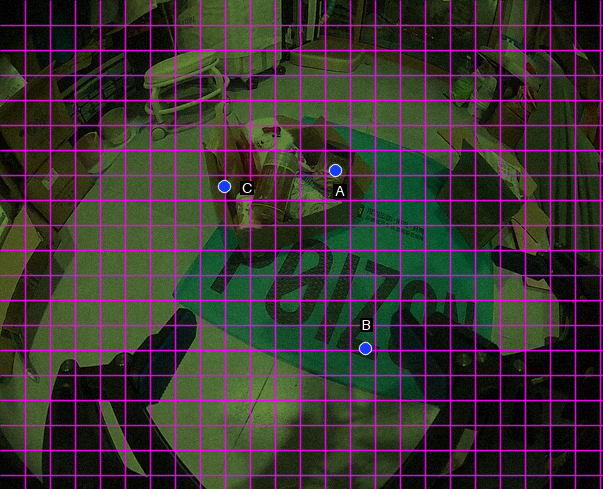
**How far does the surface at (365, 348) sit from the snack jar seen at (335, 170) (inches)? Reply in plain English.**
A straight line from the snack jar seen at (335, 170) to the surface at (365, 348) would be 12.3 inches long.

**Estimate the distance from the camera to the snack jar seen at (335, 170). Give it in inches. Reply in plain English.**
The photo places the snack jar seen at (335, 170) at a depth of 15.6 inches.

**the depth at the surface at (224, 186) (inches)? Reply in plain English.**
Looking through the camera, the surface at (224, 186) is about 16.8 inches away.

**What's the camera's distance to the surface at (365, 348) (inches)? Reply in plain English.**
The surface at (365, 348) sits 13.6 inches from the camera.

